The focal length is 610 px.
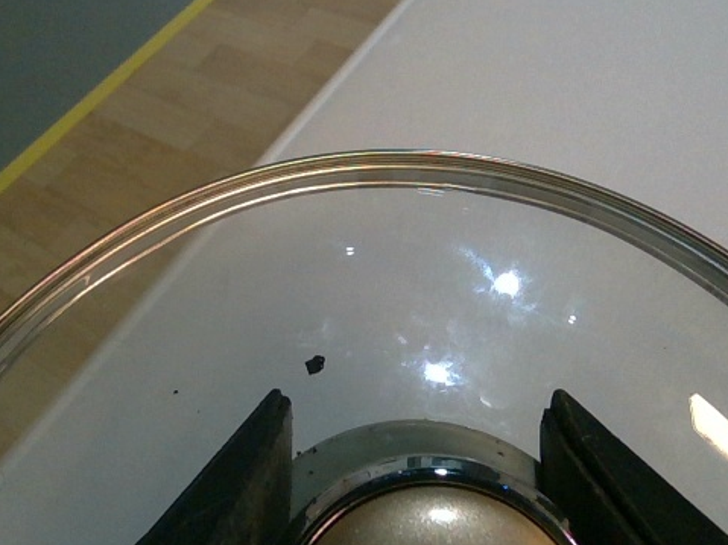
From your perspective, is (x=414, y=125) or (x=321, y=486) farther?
(x=414, y=125)

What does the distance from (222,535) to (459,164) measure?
0.134m

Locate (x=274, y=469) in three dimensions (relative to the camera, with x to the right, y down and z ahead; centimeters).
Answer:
(-1.2, 2.6, 7.9)

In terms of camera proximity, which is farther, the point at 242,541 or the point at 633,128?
the point at 633,128

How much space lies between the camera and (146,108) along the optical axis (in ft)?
5.136

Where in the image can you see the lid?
(377, 290)

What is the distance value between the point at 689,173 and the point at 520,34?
16.5 cm

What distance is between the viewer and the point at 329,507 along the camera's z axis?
0.077m

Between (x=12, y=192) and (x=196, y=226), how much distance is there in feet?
4.840

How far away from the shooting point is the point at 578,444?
84 mm

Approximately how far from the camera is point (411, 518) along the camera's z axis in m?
0.077

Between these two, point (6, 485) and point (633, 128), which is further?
point (633, 128)

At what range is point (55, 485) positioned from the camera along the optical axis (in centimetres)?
28.3

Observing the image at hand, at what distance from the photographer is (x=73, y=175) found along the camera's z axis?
1436mm

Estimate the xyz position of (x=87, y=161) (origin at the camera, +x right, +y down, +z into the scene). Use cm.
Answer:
(-66.9, -26.8, 146.2)

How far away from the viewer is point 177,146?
1.482 metres

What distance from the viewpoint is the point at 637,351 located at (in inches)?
11.52

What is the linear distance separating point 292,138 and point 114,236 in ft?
0.822
